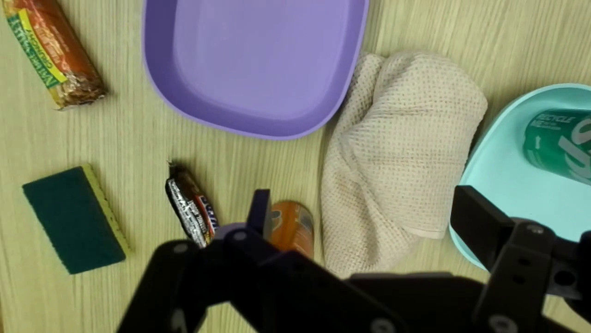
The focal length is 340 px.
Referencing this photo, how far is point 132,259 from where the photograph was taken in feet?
1.251

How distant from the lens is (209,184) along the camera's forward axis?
35.3 centimetres

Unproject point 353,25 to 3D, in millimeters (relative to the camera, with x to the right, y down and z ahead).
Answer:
(47, -118, 290)

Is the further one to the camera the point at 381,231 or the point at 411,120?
the point at 381,231

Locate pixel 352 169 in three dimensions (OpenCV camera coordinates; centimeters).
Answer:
(4.8, 0.6, 30.3)

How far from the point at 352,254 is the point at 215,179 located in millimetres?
159

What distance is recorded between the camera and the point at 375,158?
261 millimetres

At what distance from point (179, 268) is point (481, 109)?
0.895 feet

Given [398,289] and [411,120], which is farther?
[411,120]

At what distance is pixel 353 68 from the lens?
0.285 metres

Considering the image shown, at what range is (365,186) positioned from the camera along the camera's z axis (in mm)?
305

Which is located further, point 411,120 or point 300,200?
point 300,200

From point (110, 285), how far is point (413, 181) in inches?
14.09

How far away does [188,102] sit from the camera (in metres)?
0.318

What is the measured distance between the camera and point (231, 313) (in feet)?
1.291

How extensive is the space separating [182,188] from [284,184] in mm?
100

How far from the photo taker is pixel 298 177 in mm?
345

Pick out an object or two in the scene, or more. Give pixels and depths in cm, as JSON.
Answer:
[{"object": "dark-wrapped bar", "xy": [192, 206], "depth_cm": 33.4}, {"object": "crumpled beige cloth", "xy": [406, 138], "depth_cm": 26.3}]
